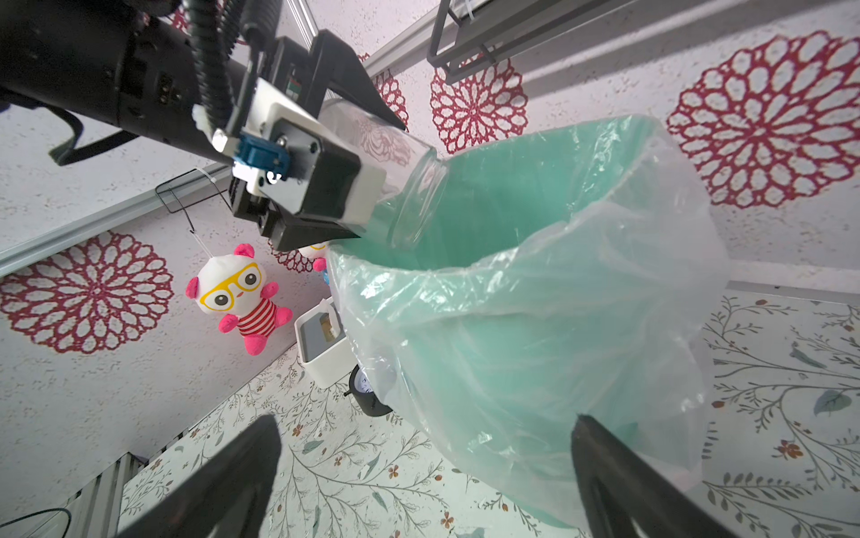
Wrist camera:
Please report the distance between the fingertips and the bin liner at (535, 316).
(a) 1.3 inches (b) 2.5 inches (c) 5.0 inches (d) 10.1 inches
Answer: (b) 2.5 inches
